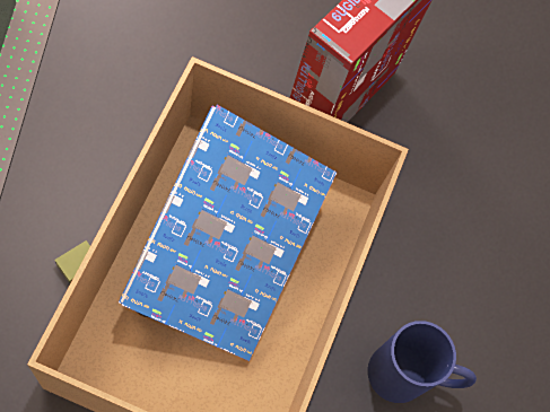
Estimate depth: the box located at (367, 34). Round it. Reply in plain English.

Its depth is about 86 cm.

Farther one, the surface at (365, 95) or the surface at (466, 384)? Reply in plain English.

That's the surface at (365, 95).

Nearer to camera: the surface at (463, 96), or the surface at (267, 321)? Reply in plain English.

The surface at (267, 321) is the nearer one.

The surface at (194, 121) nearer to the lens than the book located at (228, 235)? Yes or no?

no

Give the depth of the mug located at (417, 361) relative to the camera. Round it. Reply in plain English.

Somewhere near 94 cm.

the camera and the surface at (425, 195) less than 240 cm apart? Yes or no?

yes

